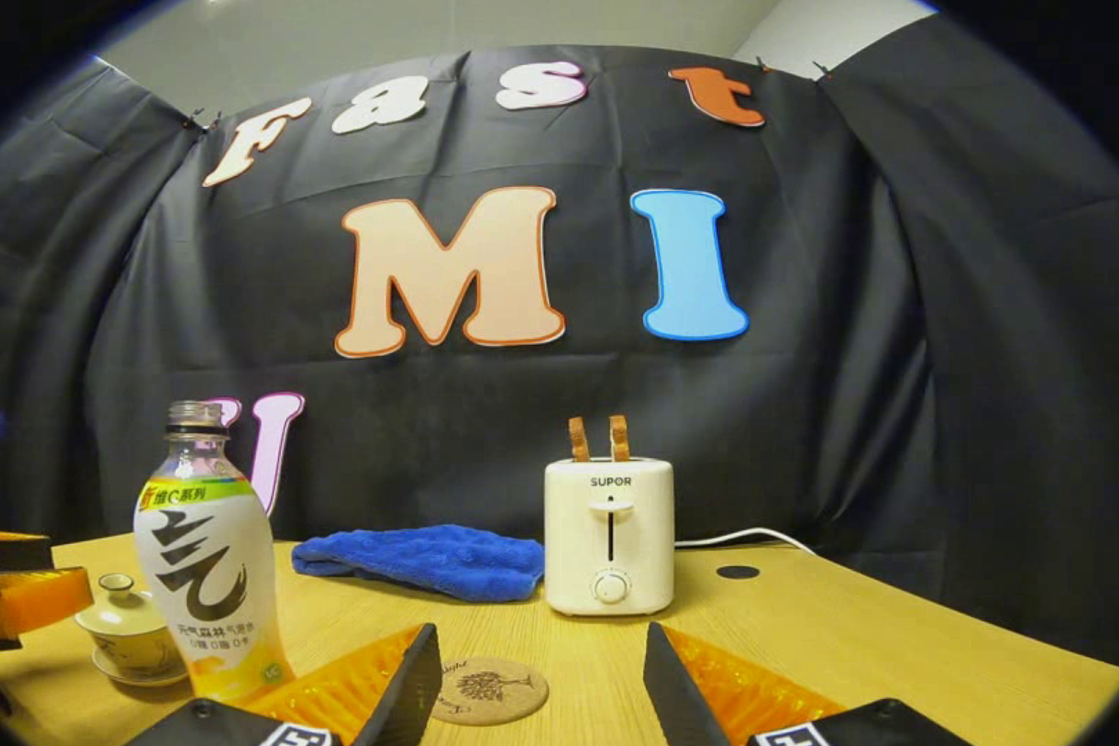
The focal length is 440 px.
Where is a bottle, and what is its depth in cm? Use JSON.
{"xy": [202, 537], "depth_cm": 13.9}
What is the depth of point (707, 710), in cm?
9.1
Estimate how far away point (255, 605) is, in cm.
16.1
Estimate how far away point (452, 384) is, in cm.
70.9
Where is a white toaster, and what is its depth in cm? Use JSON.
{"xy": [609, 496], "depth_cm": 42.2}
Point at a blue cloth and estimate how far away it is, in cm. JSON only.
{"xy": [461, 562], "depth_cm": 50.8}
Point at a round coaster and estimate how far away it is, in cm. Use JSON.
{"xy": [491, 689], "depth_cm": 28.0}
